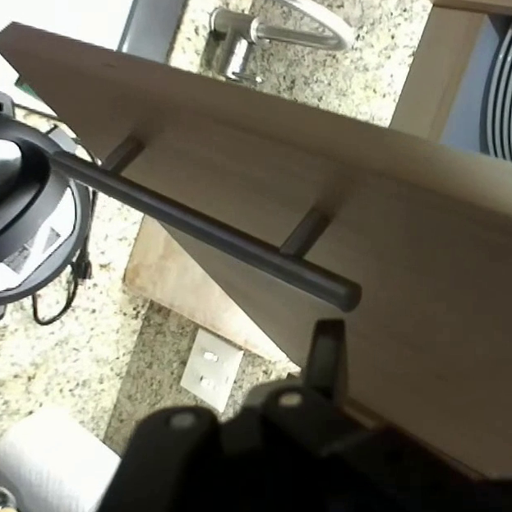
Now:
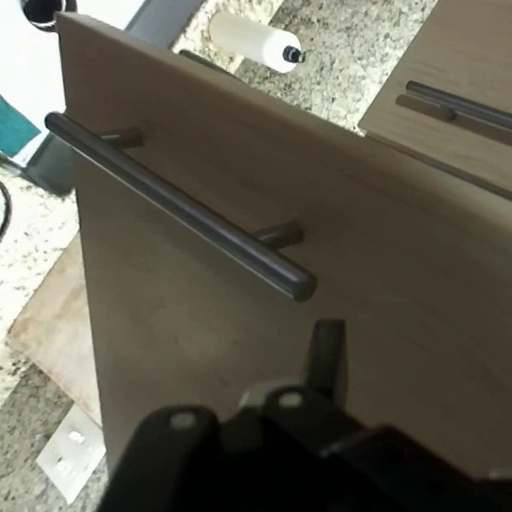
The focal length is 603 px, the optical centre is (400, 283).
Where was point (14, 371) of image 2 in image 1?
[136, 314]
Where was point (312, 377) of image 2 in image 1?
on the gripper
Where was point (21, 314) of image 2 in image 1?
[130, 262]
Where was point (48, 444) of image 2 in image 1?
[186, 368]
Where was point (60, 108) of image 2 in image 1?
hidden
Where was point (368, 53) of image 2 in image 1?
out of view
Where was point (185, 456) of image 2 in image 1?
on the gripper
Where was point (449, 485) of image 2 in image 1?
on the gripper
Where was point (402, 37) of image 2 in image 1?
out of view
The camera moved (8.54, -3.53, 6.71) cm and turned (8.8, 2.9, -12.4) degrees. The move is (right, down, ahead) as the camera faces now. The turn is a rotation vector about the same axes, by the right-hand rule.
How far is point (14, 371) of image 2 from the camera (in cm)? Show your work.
Same point in image 1: (136, 314)
Lens distortion: small
Without the rotation = (136, 314) rotated by (-8.8, -2.9, 12.4) degrees = (85, 346)
Parallax in x = 85 - 14 = 71 px
Pixels from centre = 85 - 400 = -315 px
Depth = (focal length × move right - pixels from centre × move ahead) / parallax = (603 × 8.54 - (-315) × 6.71) / 71 = (5149.62 - (-2113.65)) / 71 = 7263.27 / 71 = 102.3 cm
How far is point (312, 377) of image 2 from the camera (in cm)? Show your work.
Same point in image 1: it moves with the camera, so can't triangulate
Depth ≈ 12.5 cm
